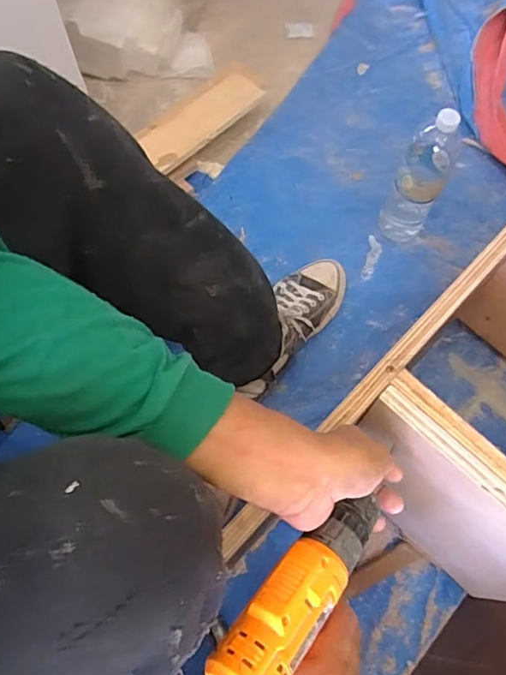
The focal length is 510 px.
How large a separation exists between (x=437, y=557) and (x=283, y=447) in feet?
1.460

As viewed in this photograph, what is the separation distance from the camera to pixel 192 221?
1.798 feet

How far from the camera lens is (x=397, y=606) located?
26.19 inches

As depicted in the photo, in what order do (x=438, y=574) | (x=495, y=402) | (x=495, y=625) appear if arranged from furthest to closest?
(x=495, y=402), (x=438, y=574), (x=495, y=625)

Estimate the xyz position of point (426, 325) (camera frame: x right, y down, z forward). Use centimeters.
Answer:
(16.7, -1.1, 48.4)

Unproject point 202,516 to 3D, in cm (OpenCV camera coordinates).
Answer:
(-2.7, 9.7, 27.3)

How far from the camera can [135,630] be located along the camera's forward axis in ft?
0.780

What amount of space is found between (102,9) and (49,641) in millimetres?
1054

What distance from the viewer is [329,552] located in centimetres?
36.8

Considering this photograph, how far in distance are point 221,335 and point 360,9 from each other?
0.887 metres

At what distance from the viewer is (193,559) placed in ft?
0.849

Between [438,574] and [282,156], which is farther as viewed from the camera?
[282,156]

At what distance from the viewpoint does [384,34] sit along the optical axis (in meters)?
1.097

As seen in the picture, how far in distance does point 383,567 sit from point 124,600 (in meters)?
0.537

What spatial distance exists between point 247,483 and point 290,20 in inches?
42.56

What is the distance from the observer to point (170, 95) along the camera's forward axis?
1.036m

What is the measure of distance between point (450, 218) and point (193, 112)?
19.45 inches

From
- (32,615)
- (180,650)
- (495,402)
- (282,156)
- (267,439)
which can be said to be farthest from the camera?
(282,156)

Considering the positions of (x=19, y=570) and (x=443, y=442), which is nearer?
(x=19, y=570)

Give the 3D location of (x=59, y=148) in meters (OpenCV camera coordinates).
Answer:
(-0.151, -0.148, 0.420)

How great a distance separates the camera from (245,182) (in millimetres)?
932

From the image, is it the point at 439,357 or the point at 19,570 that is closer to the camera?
the point at 19,570

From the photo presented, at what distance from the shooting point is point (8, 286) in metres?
0.307
